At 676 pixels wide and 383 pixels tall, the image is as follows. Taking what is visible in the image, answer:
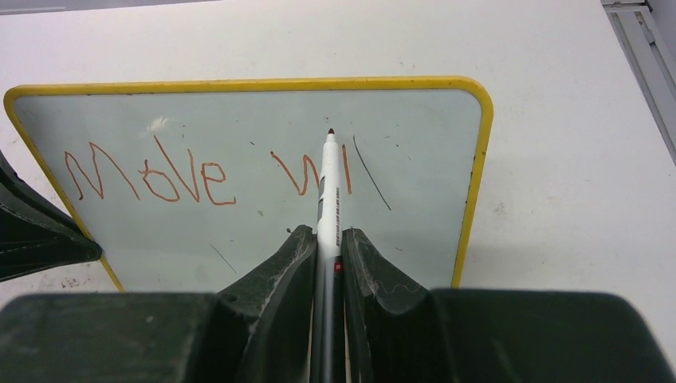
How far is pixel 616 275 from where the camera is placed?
31.4 cm

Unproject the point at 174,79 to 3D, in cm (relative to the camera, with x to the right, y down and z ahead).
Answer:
(-23.4, -16.3, 50.2)

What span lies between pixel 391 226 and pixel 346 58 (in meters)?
0.327

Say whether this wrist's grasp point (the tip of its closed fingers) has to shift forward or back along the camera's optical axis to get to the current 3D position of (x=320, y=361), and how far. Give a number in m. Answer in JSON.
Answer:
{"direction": "back", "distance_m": 0.055}

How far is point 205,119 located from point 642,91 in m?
0.518

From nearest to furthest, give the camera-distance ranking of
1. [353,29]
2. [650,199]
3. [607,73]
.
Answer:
1. [650,199]
2. [607,73]
3. [353,29]

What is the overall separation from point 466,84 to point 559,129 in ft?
0.960

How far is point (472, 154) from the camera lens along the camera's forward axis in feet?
0.619

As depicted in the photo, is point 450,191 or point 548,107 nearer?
point 450,191

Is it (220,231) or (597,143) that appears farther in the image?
(597,143)

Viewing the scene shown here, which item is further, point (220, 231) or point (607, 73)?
point (607, 73)

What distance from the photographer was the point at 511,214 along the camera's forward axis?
352 millimetres

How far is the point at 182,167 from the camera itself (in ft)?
0.744

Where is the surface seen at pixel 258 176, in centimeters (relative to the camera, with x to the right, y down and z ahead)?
(-4.9, -0.9, 22.2)

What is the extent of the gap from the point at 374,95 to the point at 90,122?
17.9 centimetres

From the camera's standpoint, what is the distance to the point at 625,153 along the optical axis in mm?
369

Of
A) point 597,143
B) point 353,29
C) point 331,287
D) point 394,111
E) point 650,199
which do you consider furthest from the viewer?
point 353,29

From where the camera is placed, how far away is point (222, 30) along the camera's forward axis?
0.540 metres

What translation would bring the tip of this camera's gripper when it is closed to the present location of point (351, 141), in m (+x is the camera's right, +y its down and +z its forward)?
(0.012, -0.046, 0.049)

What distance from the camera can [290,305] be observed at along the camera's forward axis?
0.071m

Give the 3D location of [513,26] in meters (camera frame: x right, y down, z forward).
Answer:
(0.246, -0.227, 0.473)

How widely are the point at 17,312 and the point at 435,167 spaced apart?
0.188m

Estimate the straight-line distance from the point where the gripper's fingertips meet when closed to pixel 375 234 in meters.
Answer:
0.089

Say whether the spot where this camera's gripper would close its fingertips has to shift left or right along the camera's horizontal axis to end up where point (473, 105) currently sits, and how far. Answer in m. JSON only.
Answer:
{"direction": "right", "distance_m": 0.073}

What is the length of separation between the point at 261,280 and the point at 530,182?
362 millimetres

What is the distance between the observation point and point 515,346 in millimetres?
30

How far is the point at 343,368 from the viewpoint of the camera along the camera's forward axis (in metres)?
0.093
